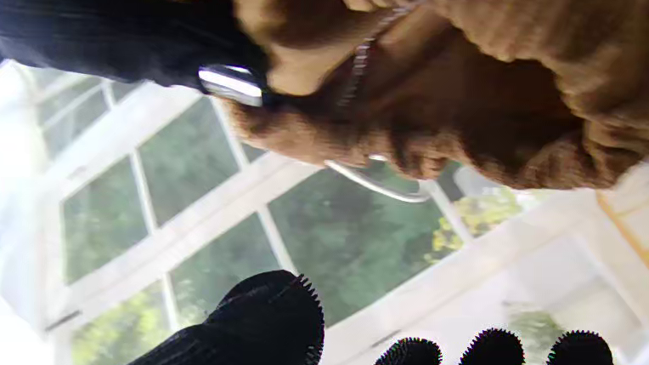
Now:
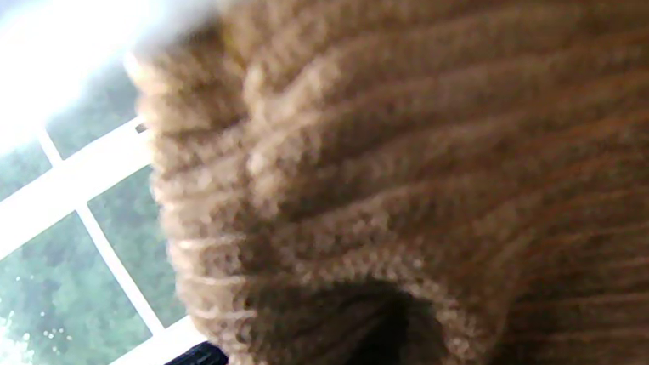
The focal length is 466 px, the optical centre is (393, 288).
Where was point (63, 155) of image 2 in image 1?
[250, 157]
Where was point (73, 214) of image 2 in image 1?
[254, 213]
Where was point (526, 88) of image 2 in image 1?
out of view
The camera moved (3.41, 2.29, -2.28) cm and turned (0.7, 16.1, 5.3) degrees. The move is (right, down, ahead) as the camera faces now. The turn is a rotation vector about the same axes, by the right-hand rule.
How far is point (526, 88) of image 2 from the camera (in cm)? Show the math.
In image 1: out of view, so can't triangulate
Estimated depth ≈ 4.7 cm
